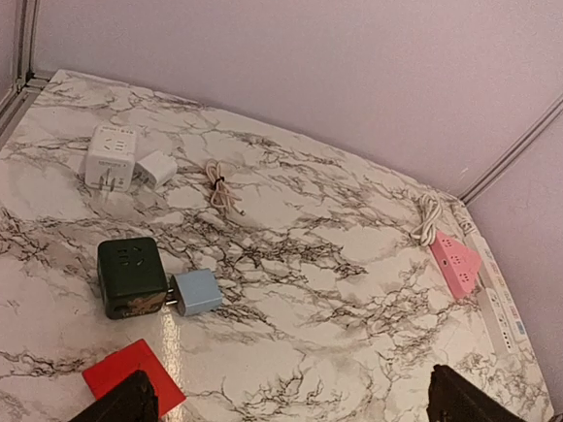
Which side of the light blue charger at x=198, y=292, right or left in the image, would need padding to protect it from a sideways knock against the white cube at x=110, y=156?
Left.

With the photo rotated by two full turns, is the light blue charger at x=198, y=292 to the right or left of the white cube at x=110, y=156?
Right.

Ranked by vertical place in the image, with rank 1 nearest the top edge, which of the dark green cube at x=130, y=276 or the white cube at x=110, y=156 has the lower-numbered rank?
The white cube.

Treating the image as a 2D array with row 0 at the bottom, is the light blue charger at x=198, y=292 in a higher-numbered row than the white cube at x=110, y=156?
No.

